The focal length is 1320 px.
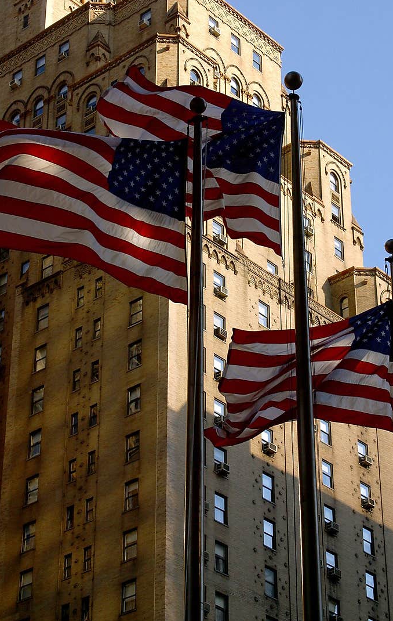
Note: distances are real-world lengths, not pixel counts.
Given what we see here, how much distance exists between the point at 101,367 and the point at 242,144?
130 feet

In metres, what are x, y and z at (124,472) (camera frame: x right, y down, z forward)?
(-3.55, 7.99, 65.29)

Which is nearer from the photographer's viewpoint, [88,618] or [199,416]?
[199,416]

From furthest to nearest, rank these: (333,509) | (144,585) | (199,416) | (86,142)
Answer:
1. (333,509)
2. (144,585)
3. (86,142)
4. (199,416)

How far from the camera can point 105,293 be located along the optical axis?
7244 centimetres

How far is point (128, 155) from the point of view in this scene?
1193 inches

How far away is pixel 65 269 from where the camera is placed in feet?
250

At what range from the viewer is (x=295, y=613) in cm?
6688

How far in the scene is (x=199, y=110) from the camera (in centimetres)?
2966

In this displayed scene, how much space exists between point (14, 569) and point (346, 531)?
60.7 ft

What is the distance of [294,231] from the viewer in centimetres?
2987

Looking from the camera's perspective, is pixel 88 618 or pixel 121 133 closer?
pixel 121 133

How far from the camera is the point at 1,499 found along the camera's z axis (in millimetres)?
71500

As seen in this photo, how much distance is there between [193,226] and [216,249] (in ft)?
154

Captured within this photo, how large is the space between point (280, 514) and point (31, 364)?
16.7m

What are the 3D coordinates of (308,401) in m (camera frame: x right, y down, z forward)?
(2.33, 1.91, 27.55)

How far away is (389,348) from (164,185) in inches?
292

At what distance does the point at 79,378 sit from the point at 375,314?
39504 millimetres

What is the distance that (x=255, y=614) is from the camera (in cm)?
6409

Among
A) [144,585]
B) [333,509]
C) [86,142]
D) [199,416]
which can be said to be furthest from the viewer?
[333,509]

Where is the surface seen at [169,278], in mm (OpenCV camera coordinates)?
(-591, -706, 28830)

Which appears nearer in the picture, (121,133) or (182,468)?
(121,133)

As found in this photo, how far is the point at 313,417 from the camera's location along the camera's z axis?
2946cm
